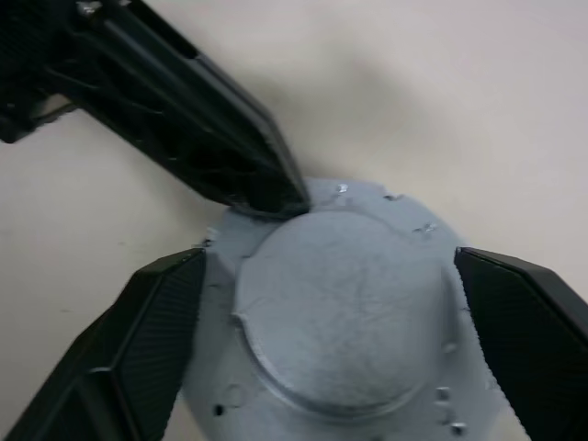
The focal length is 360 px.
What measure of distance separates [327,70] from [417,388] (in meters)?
0.147

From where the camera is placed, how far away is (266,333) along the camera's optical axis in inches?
3.28

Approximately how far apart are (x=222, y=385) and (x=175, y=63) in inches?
2.82

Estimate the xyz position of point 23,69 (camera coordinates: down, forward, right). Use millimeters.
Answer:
(-35, 82, -61)

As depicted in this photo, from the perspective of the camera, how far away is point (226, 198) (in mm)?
103

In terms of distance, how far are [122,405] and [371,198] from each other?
84 millimetres

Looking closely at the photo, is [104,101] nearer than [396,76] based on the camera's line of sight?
Yes

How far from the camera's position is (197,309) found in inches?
3.28

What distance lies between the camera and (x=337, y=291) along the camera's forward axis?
0.091 m

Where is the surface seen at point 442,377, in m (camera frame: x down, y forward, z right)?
(0.037, 0.084, 0.036)

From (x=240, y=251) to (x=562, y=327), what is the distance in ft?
0.242

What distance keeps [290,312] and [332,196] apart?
0.132 feet

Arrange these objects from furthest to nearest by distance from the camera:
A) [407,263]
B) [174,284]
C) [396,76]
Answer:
[396,76], [407,263], [174,284]

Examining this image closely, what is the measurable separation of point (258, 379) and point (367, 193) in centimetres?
6.3

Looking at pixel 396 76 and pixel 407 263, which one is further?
pixel 396 76

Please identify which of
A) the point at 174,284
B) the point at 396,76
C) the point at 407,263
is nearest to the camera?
the point at 174,284

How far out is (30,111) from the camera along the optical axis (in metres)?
0.096

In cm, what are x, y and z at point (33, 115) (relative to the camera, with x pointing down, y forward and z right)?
(-2.9, 9.8, -7.1)

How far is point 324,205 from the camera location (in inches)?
4.29

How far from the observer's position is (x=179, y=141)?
9.1 cm

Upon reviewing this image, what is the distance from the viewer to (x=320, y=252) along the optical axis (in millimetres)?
97

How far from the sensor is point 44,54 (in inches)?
3.08
